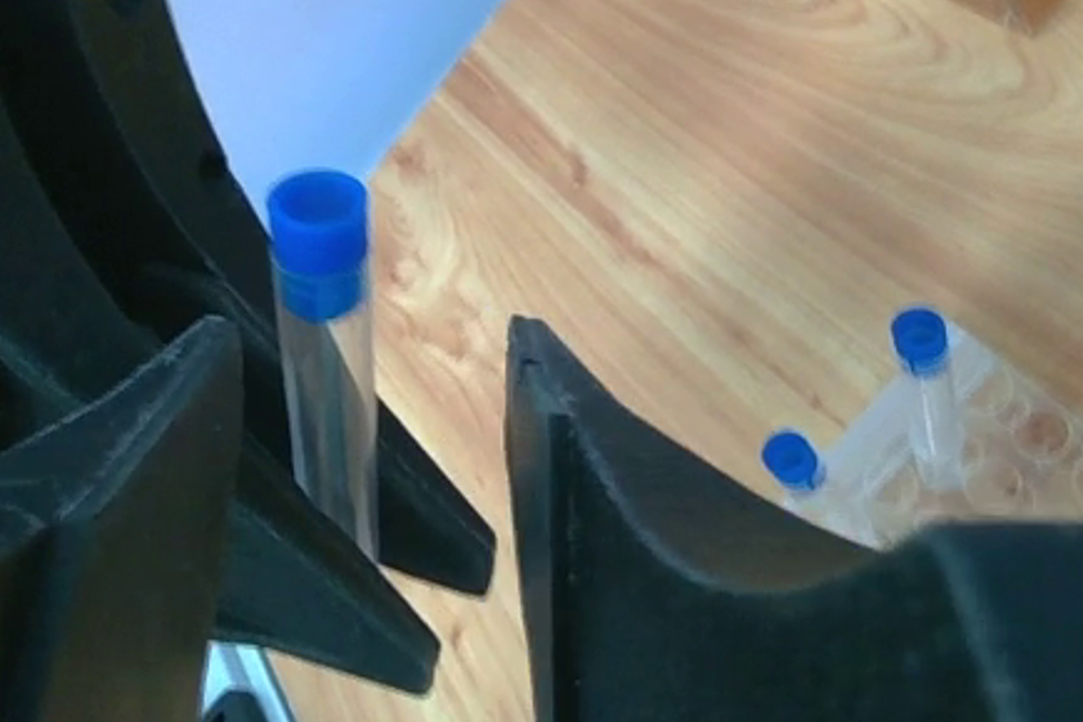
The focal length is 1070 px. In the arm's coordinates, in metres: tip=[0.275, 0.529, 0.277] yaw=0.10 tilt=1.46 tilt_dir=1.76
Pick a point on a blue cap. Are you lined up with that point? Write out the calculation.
Blue cap: pixel (319, 197)
Going straight down, the gripper lands at: (373, 345)
Gap right in the image: about 0.004 m
Gap up in the image: about 0.015 m
Image right, in the arm's axes = (cos(yaw), sin(yaw)) = (cos(0.10), sin(0.10)) = (0.995, 0.100)
Image up, in the arm's axes = (-sin(yaw), cos(yaw)) = (-0.100, 0.995)
Move = gap right * image right + gap up * image up = 0.004 * (0.995, 0.100) + 0.015 * (-0.100, 0.995) = (0.002, 0.015) m
Target = tip + move = (0.275, 0.529) + (0.002, 0.015) = (0.277, 0.544) m
Distance to move = sqrt(0.002^2 + 0.015^2) = 0.015 m
Lined up (within 0.02 m)? 0.015 < 0.02, so yes
